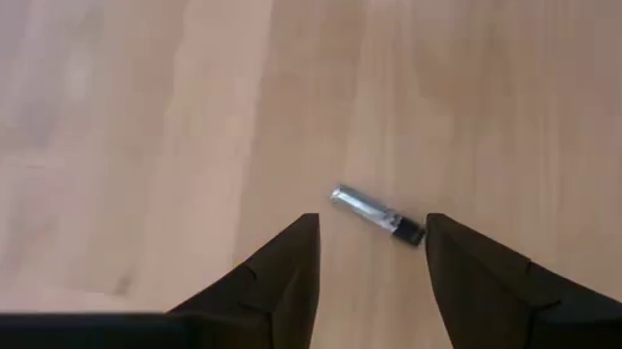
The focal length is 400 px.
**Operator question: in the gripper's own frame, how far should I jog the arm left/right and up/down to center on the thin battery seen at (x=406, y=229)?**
right 1.8 centimeters and down 3.2 centimeters

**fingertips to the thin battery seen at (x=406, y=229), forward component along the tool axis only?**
approximately 5.9 centimeters

